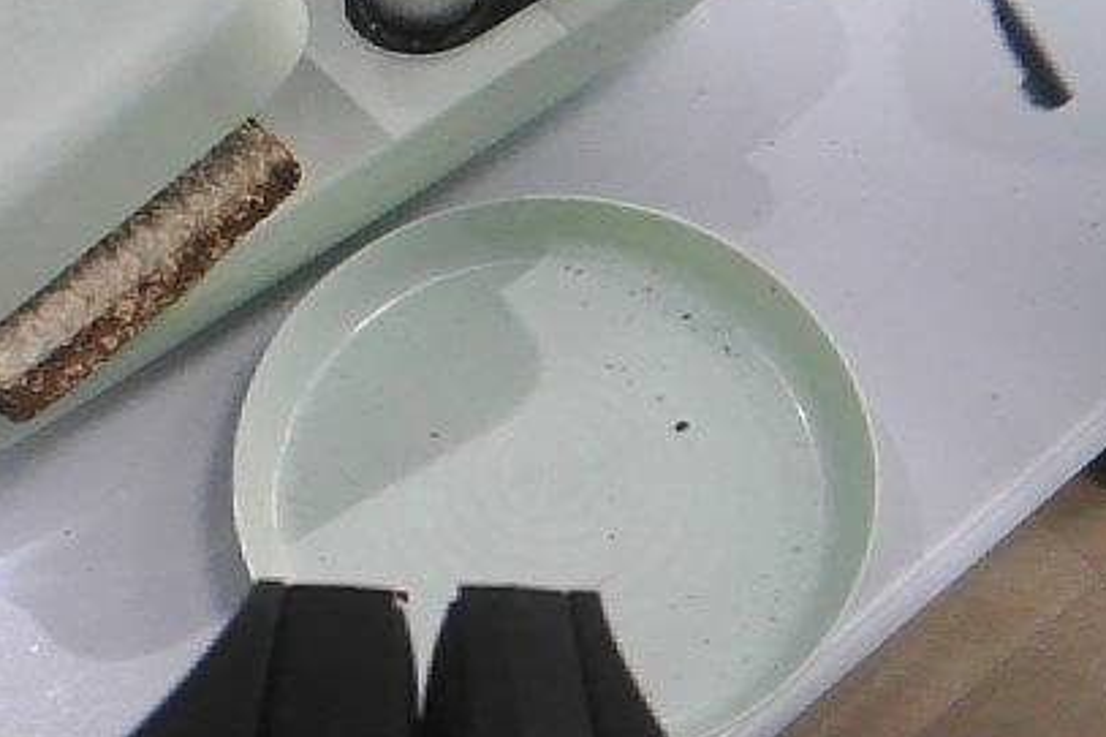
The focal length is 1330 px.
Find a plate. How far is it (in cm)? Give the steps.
Position in the image: (555, 392)
Edges: (274, 338), (866, 548)
Apparent size = √((866 − 274)² + (548 − 338)²) = 628 px
Real size ≈ 18.2 cm
Distance from the camera = focal length × real size / apparent size = 1330 × 18.2 / 628 = 38.5 cm
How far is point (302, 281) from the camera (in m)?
0.44
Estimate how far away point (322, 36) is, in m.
0.42
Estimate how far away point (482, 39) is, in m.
0.41
